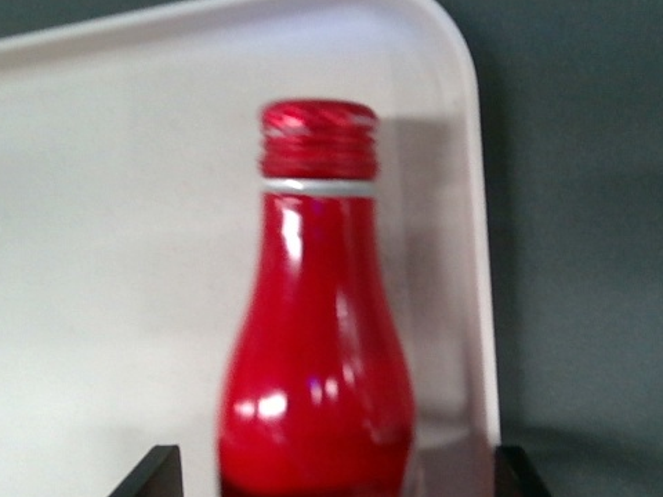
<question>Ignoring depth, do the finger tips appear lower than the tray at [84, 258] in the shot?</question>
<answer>yes</answer>
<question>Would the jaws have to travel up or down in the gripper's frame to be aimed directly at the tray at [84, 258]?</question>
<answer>up</answer>
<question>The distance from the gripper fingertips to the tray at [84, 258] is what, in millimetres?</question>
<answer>112</answer>
